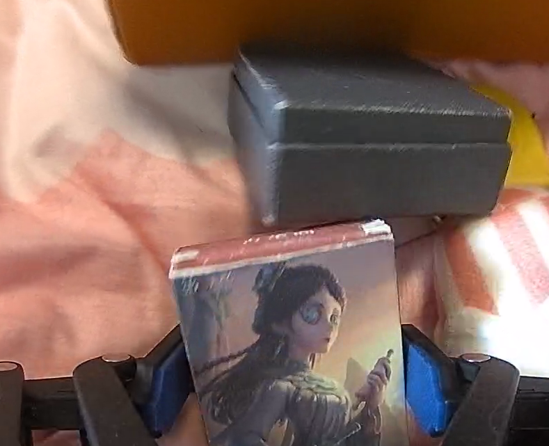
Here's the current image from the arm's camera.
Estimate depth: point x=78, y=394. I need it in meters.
Looks like 0.084 m.
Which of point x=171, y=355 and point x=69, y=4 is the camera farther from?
That would be point x=69, y=4.
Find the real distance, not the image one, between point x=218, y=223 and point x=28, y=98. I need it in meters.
approx 0.076 m
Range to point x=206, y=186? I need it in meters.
About 0.169 m.
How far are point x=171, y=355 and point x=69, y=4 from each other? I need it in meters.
Straight line: 0.143 m.
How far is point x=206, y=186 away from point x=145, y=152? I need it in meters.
Estimated: 0.023 m.
